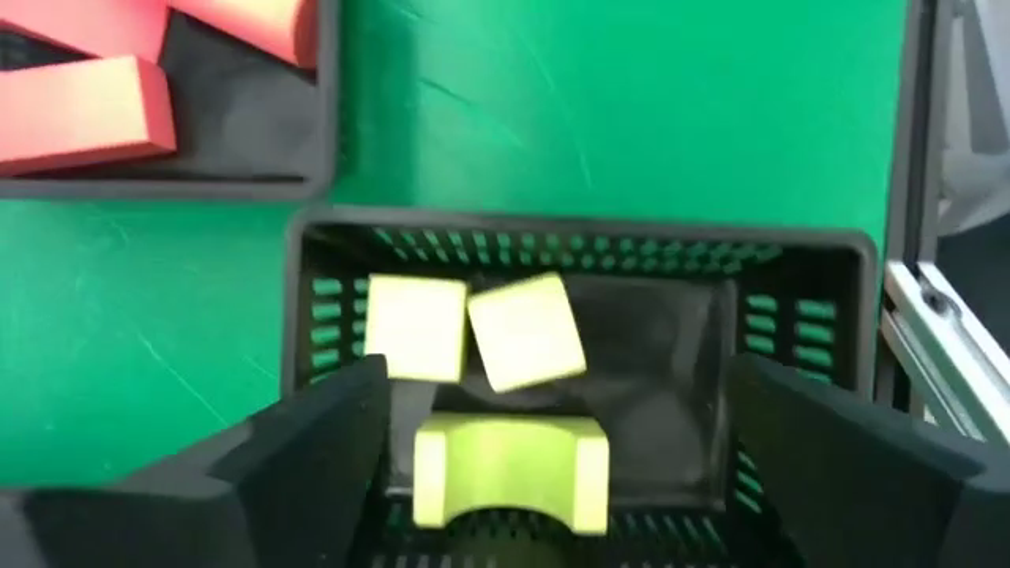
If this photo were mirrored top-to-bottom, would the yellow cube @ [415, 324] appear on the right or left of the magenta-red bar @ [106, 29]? Right.
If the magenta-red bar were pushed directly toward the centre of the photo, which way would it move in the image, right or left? Right.
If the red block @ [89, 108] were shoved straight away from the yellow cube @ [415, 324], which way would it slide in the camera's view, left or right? Left.
